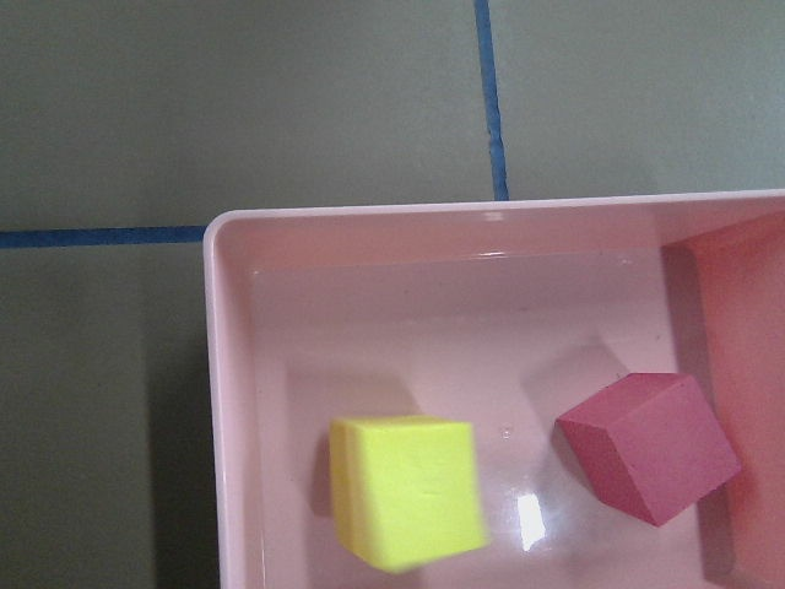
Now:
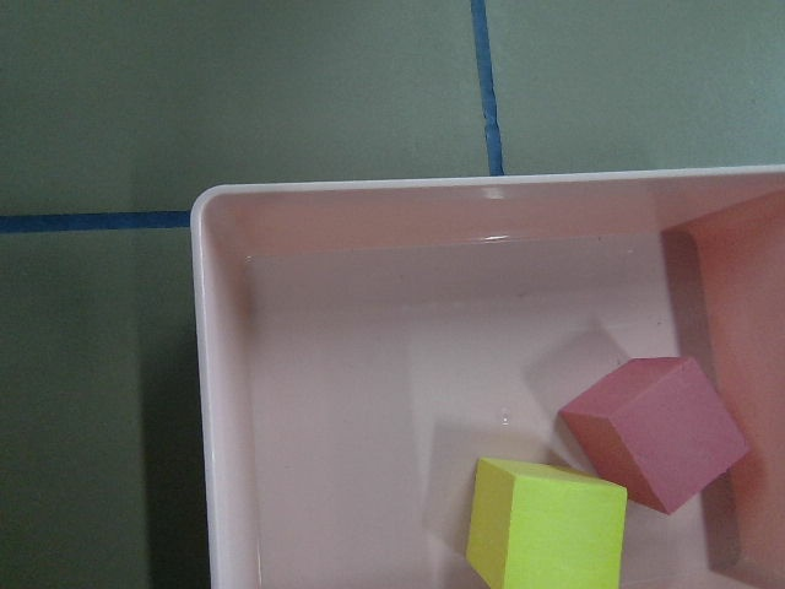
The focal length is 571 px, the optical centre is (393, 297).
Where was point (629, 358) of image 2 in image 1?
[628, 372]
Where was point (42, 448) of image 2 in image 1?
[53, 459]
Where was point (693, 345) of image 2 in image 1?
[691, 360]
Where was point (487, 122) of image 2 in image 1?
[491, 137]
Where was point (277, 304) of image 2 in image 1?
[283, 318]
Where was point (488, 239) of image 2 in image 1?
[490, 255]
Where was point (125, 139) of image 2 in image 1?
[134, 154]
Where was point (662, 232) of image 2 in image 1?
[663, 247]
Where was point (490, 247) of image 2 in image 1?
[492, 262]
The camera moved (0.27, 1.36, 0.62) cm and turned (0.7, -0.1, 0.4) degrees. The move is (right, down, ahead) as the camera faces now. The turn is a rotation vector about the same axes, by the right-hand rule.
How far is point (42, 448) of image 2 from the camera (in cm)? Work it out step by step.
In image 1: (53, 459)
Lens distortion: small
With the camera's turn undone = (53, 459) rotated by (-0.7, 0.1, -0.4) degrees = (54, 469)
Shift in y = 469 - 448 = 21 px
Pixels from centre = 469 - 297 = 172 px
Depth = (focal length * move down - pixels from centre * move ahead) / shift = (571 * 1.36 - 172 * 0.62) / 21 = (776.56 - 106.64) / 21 = 669.92 / 21 = 31.9 cm
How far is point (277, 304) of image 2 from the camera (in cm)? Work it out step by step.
In image 1: (283, 318)
Lens distortion: small
With the camera's turn undone = (283, 318) rotated by (-0.7, 0.1, -0.4) degrees = (284, 326)
Shift in y = 326 - 304 = 22 px
Pixels from centre = 326 - 297 = 29 px
Depth = (focal length * move down - pixels from centre * move ahead) / shift = (571 * 1.36 - 29 * 0.62) / 22 = (776.56 - 17.98) / 22 = 758.58 / 22 = 34.5 cm
